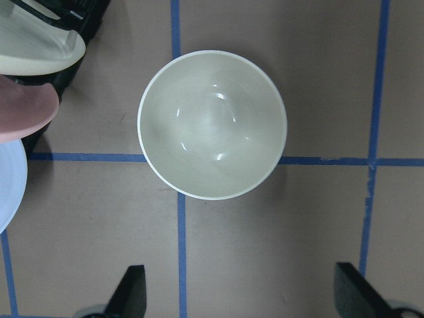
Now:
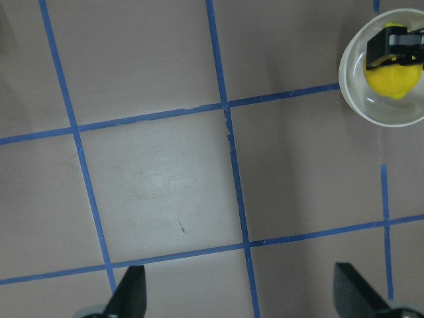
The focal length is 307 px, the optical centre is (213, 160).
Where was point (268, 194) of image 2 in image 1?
out of view
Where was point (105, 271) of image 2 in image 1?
out of view
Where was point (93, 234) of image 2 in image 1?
out of view
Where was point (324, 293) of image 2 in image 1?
out of view
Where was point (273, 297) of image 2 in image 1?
out of view
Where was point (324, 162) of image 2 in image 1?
out of view
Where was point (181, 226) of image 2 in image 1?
out of view
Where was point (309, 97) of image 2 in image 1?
out of view
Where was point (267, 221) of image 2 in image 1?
out of view
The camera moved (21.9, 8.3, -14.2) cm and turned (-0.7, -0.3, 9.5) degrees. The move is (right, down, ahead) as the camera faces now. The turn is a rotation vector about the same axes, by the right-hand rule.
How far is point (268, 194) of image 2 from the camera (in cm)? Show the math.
In image 1: out of view, so can't triangulate
Depth by eye ≈ 51.0 cm
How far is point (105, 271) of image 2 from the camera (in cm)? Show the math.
In image 1: out of view, so can't triangulate
Depth by eye ≈ 53.3 cm
